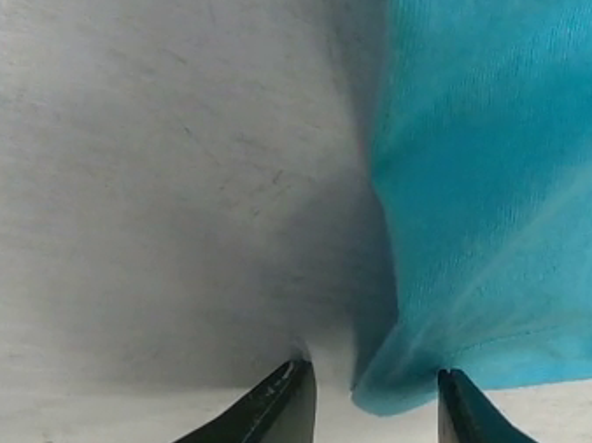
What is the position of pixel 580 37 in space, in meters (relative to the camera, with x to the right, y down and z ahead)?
(0.043, -0.028, 0.103)

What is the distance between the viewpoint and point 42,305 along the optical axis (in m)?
0.13

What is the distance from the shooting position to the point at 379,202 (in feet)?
0.41

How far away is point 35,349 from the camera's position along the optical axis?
0.13m

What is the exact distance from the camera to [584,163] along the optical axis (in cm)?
11.5

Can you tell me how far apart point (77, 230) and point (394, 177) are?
0.05m

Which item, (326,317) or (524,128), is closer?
(524,128)

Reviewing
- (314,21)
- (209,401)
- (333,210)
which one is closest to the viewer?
(314,21)

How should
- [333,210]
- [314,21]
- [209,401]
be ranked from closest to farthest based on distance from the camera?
[314,21] < [333,210] < [209,401]

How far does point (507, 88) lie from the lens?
0.11 meters

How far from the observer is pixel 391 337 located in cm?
13.9

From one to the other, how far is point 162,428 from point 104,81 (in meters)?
0.08

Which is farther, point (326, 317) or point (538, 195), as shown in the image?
point (326, 317)

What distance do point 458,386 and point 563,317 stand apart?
0.131 feet

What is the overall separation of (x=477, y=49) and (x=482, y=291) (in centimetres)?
5.0

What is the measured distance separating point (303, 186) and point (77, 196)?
1.40 inches

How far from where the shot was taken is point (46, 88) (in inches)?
4.04

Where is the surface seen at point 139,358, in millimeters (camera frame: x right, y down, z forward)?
(-30, 27, 139)

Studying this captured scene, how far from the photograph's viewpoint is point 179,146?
11.1cm

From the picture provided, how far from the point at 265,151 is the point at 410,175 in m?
0.02

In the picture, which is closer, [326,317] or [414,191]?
[414,191]

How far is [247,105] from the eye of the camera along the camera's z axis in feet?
0.36

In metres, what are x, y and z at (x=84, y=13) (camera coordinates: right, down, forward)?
(-0.027, -0.027, 0.097)
